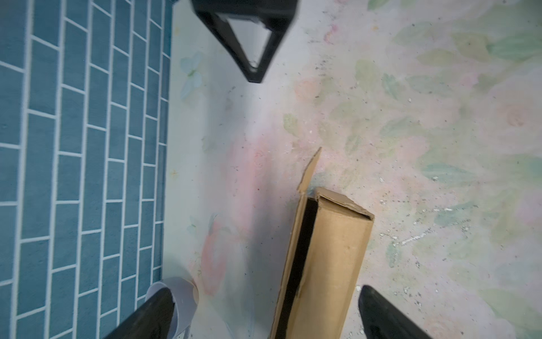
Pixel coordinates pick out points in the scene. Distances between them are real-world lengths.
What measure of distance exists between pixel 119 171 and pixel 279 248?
0.43 metres

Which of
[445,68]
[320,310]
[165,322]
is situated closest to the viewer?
[165,322]

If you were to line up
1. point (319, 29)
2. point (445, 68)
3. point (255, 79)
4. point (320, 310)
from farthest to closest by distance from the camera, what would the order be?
point (319, 29) → point (445, 68) → point (255, 79) → point (320, 310)

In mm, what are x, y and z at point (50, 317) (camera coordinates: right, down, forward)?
(-422, 242, 372)

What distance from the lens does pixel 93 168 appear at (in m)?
0.43

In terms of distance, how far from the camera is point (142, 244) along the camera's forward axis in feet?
1.73

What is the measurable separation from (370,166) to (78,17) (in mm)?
645

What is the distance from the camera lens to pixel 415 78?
0.28 m

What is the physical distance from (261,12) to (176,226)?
0.51 m

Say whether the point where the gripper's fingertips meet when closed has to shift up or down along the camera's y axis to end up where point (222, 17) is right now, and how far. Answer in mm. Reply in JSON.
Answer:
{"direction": "up", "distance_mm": 154}

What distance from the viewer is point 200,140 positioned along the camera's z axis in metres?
0.48

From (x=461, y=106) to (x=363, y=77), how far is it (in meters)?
0.13

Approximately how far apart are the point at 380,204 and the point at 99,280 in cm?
60.8

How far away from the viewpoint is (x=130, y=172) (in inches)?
19.44

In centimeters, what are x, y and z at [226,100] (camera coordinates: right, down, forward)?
(-8.8, -18.5, 44.8)

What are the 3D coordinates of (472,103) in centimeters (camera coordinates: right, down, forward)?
(27.0, -9.9, 24.7)

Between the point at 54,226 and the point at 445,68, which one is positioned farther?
the point at 54,226

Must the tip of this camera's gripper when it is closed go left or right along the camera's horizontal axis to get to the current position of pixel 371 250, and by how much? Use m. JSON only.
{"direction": "right", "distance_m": 0.169}

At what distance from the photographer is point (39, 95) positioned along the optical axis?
1.164 feet

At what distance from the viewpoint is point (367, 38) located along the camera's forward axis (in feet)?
1.01

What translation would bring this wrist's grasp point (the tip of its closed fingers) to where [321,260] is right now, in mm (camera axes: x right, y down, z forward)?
(49, 8, 65)

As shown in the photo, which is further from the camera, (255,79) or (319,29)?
(319,29)

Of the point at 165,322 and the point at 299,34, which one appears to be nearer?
the point at 165,322

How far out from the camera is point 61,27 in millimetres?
380

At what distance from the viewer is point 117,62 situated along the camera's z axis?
0.46 m

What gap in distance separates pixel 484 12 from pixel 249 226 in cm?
45.4

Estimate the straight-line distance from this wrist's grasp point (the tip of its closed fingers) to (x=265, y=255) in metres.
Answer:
0.30
